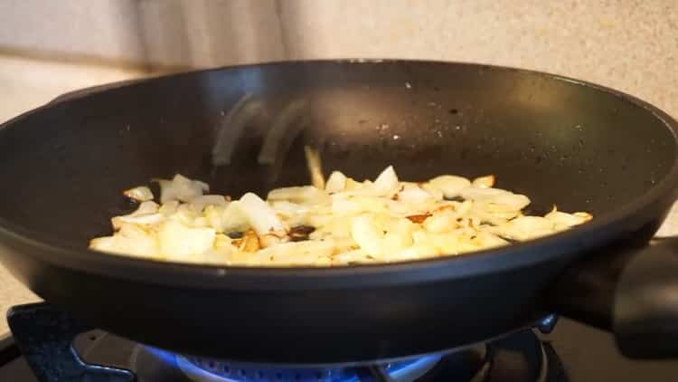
- Let me know the depth of the spot at pixel column 178, row 128. Use m.
- 0.516 m
- depth of the spot at pixel column 439, row 146
Use m.
- 0.515 m
- Am I right that the onion piece @ column 183, row 240 is closer to the camera than the spot at pixel column 407, row 83, or not? Reply YES or NO.
- YES
- What's the camera depth reading for the spot at pixel column 196, row 110, in m?
- 0.521 m
- What is the distance between the onion piece @ column 183, row 240 and the spot at pixel column 178, row 128, measured point to point, in m?
- 0.081 m
- need distance the spot at pixel column 196, row 110 to the spot at pixel column 407, row 83
Use m.
- 0.094 m
